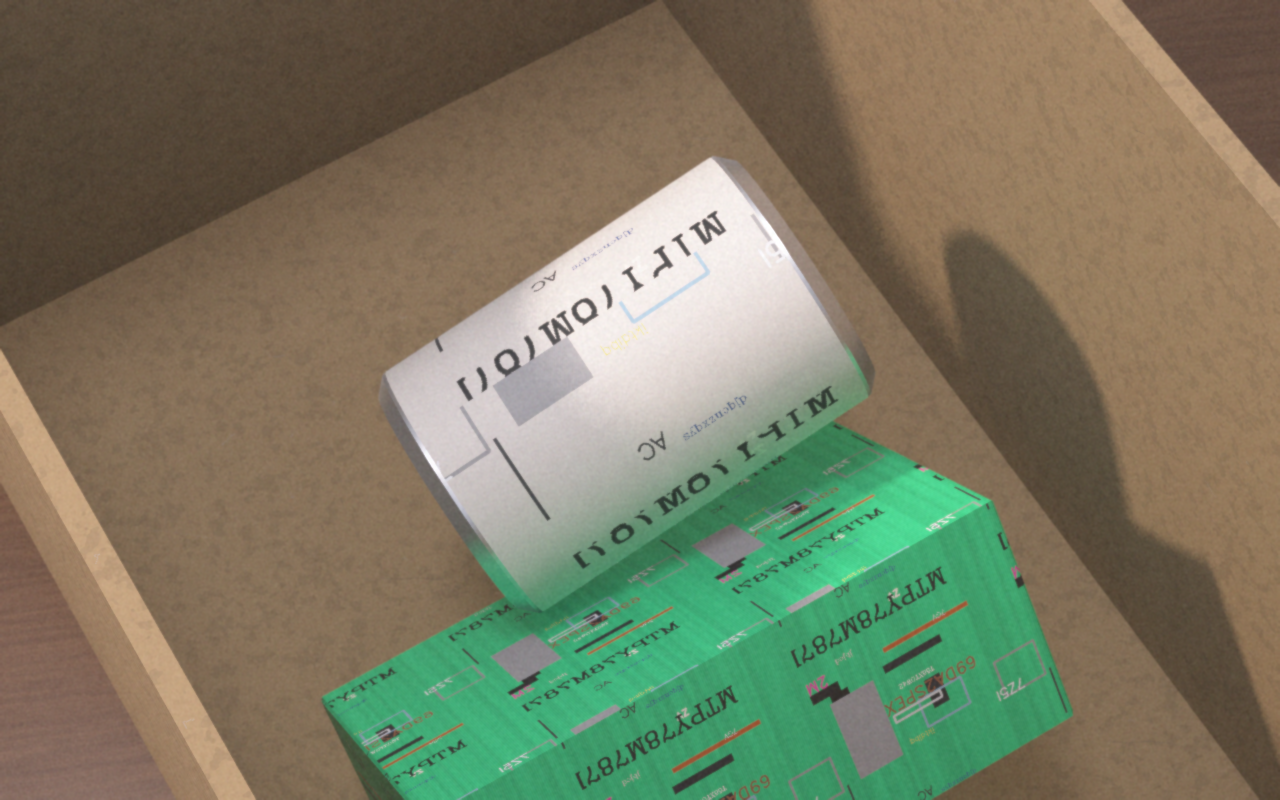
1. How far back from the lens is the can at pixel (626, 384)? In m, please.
Approximately 0.695 m
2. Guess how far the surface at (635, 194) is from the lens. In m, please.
Approximately 0.870 m
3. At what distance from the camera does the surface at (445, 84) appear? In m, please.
Approximately 0.878 m
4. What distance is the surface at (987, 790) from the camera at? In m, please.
Approximately 0.777 m
